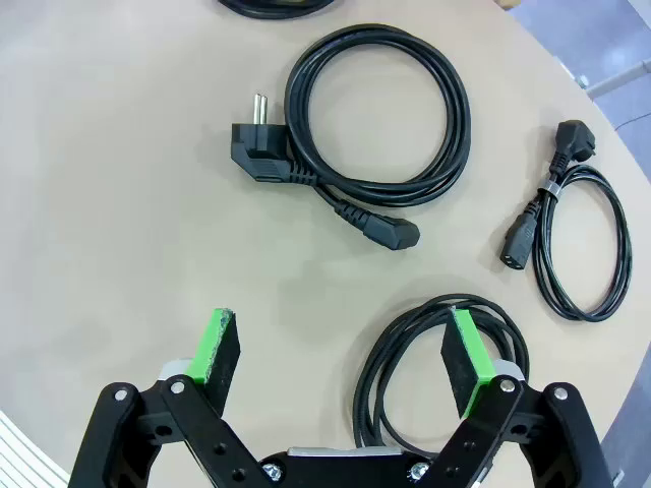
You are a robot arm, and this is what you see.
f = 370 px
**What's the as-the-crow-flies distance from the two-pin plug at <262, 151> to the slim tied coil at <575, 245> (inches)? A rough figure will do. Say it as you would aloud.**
eleven inches

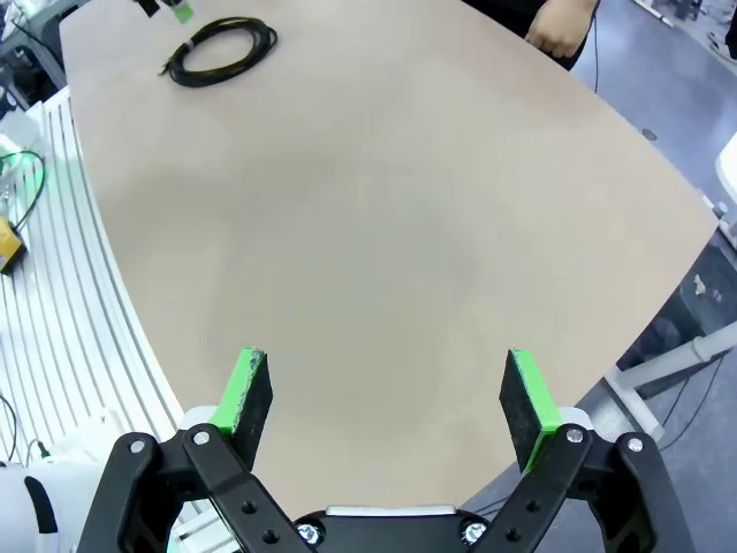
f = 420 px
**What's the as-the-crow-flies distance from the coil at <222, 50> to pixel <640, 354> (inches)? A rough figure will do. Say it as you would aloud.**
fifty-one inches

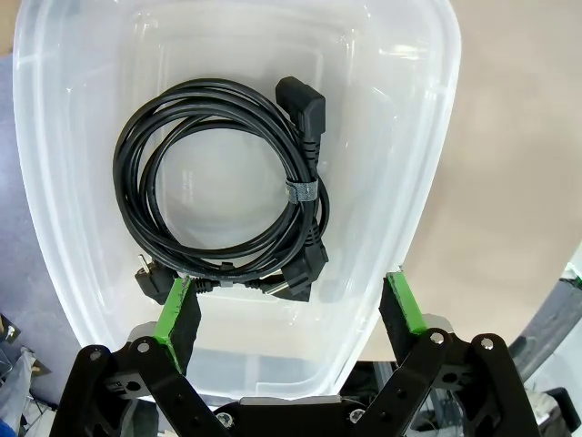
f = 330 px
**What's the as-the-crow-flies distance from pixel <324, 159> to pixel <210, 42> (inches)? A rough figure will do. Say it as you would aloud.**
five inches

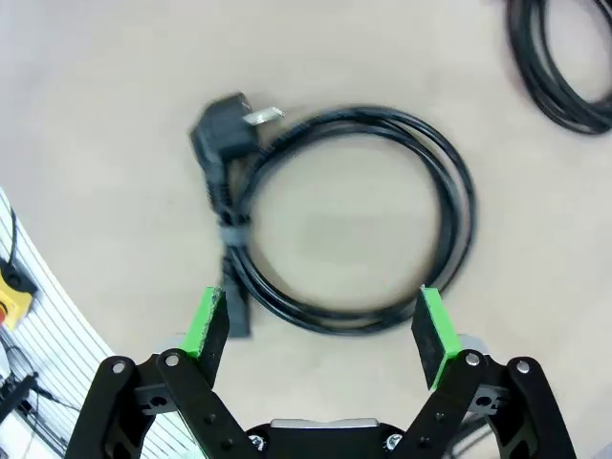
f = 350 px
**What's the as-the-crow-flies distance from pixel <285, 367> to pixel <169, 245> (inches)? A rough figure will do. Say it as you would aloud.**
five inches

